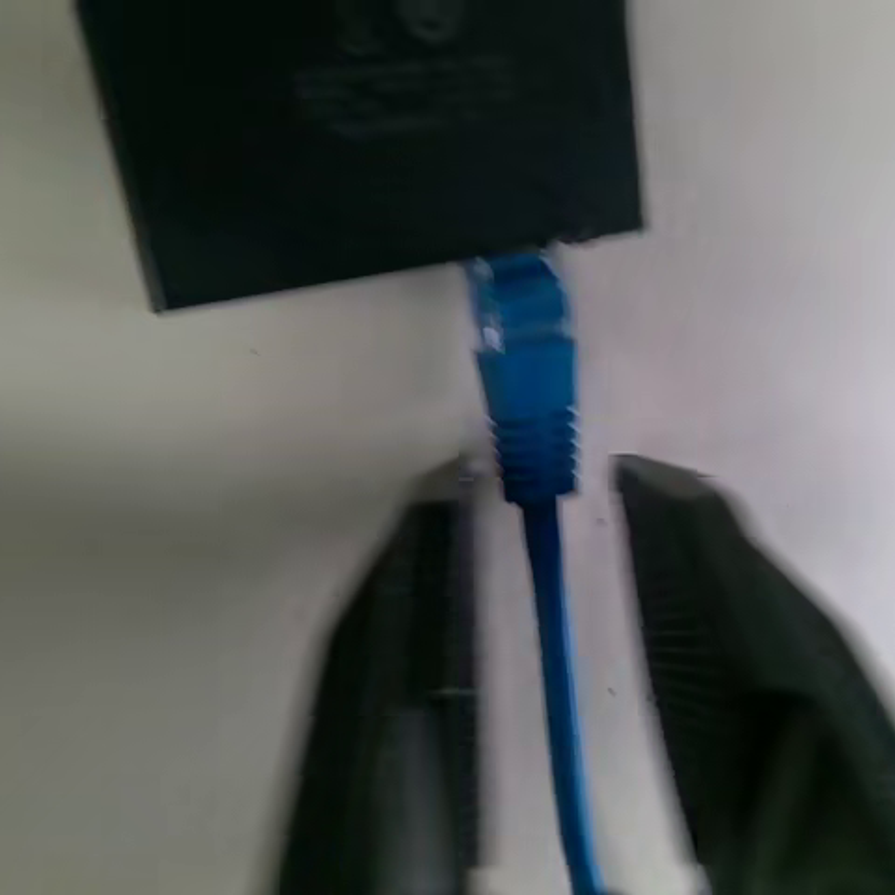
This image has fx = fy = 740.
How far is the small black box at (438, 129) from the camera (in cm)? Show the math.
True size: about 4.9 cm
Edges: (116, 155), (633, 114)
Size in the image = sqrt((633 - 116)^2 + (155 - 114)^2) = 519 px
Depth = focal length * true size / size in the image = 740 * 4.9 / 519 = 7.0 cm
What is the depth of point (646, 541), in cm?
8.3
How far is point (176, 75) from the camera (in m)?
0.061
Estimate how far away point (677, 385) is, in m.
0.100
